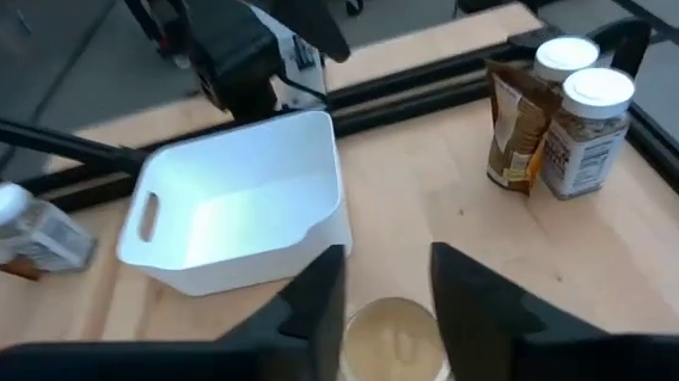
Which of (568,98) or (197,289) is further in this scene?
(197,289)

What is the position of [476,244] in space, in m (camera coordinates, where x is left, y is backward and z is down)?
(-0.120, -0.336, 0.047)

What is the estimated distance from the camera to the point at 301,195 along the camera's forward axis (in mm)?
415

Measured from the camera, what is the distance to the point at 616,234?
310mm

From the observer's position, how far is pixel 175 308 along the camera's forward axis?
1.223 ft

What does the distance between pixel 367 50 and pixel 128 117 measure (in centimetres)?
39.2

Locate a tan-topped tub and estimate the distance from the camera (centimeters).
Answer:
(395, 350), 19.4 centimeters

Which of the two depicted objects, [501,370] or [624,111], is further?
[624,111]

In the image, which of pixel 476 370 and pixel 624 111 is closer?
pixel 476 370

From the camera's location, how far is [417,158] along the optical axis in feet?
1.37

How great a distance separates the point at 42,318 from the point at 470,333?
0.48 meters

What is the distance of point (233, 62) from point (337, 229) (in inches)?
7.47

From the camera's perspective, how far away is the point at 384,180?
40.9cm

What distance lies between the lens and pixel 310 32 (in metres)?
0.15

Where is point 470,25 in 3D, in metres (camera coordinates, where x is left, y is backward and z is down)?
(-0.186, -0.544, -0.234)

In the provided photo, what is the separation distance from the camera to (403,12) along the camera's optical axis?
2259mm

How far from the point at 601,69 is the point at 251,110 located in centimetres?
32.6

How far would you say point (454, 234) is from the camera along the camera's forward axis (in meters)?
0.35
